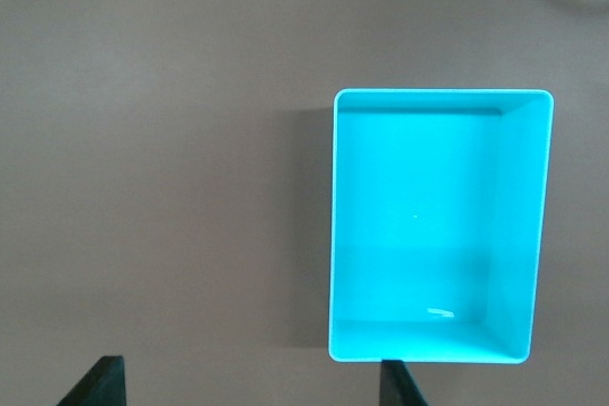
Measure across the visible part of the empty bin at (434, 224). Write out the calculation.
Physical size: about 25.3 cm
Edges: (332, 223), (541, 228)
Size in pixels = sqrt((541 - 332)^2 + (228 - 223)^2) = 209 px
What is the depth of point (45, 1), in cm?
56.8
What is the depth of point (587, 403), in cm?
62.7
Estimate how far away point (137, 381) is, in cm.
63.8
